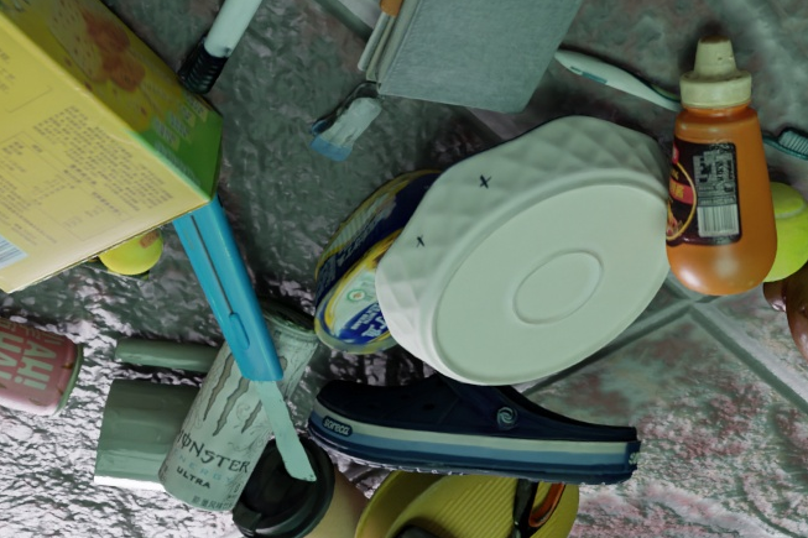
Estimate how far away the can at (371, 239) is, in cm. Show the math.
Edges: (400, 175), (353, 354)
Actual span ≈ 12.2 cm
Apparent span = √((400 - 353)² + (354 - 175)²) = 185 px
Focal length ≈ 1140 px
Depth = focal length · actual span / apparent span = 1140 · 12.2 / 185 = 75.2 cm
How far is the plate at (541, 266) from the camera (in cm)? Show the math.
Edges: (377, 268), (670, 268)
Actual span ≈ 18.3 cm
Apparent span = 670 - 377 = 293 px
Depth = focal length · actual span / apparent span = 1140 · 18.3 / 293 = 71.2 cm
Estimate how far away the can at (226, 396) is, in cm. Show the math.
Edges: (290, 308), (187, 504)
Actual span ≈ 15.4 cm
Apparent span = √((290 - 187)² + (504 - 308)²) = 221 px
Depth = focal length · actual span / apparent span = 1140 · 15.4 / 221 = 79.4 cm
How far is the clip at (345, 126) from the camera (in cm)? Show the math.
Edges: (373, 83), (320, 153)
Actual span ≈ 5.2 cm
Apparent span = √((373 - 320)² + (153 - 83)²) = 88 px
Depth = focal length · actual span / apparent span = 1140 · 5.2 / 88 = 67.4 cm
